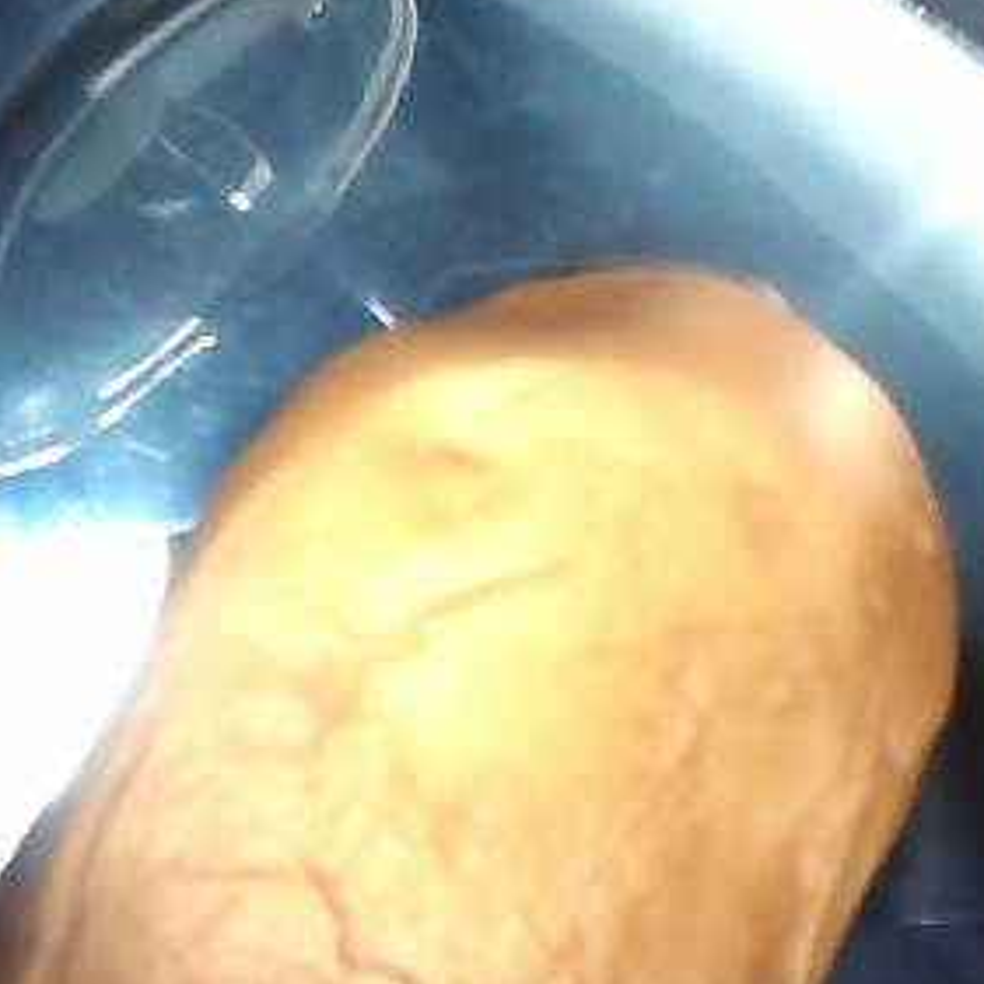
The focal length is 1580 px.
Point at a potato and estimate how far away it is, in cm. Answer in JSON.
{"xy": [492, 807], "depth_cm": 8.4}
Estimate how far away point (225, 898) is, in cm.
8.5
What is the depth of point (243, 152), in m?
0.160
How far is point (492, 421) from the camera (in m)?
0.089
